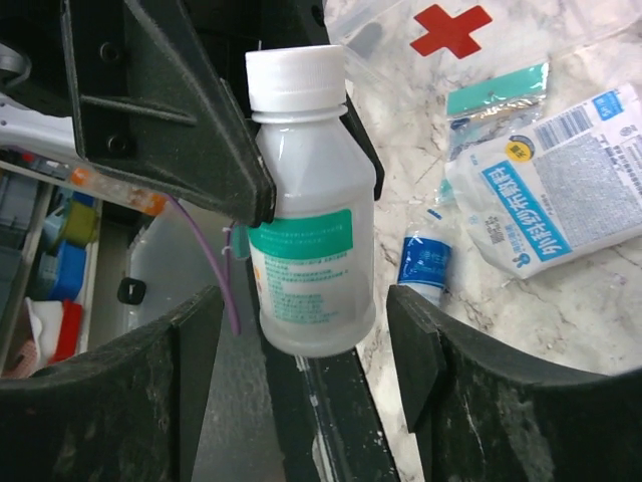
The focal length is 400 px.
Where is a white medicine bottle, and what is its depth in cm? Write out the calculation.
Pixel: (313, 255)
Endpoints: (309, 47), (316, 357)
Size in pixels = √((316 - 309)² + (357 - 47)²) = 310 px
True size ≈ 9.3 cm
Depth = focal length · true size / size in pixels = 400 · 9.3 / 310 = 12.0 cm
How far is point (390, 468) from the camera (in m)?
0.293
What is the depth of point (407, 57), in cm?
39.5
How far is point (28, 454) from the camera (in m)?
0.053
